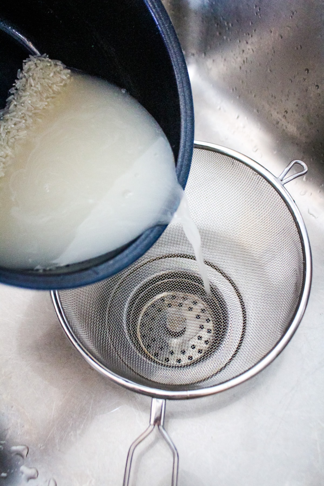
What's the straight distance from the strainer metal rim at pixel column 260, row 362 over to the strainer hook loop at pixel column 293, row 175? A rough figure will do. Reply in plain English. The distance is about 15cm.
How much distance separates the camera from the spot at column 259, row 136? A rough figure will do. Reply in plain English. 47cm, roughly.
What's the z-distance of the strainer metal rim from the camera? A rough figure will do. Reply in plain English. Approximately 33cm.
Give me the range from the camera to the perforated drain cover. A rough figure will do. Reply in plain English. About 40cm from the camera.
Quick one: how much further out is the spot at column 140, row 354 than the spot at column 27, row 247? A rough figure will do. Reply in plain English. 8cm, approximately.
What's the distance to the strainer hook loop at pixel column 293, row 175 from the camera position? A rough figure will do. Reply in plain English. Around 38cm.
Give the 3D distance separating the perforated drain cover at pixel column 176, row 328 and the spot at column 27, row 247. A rough figure will do. Reply in plain English. Approximately 15cm.
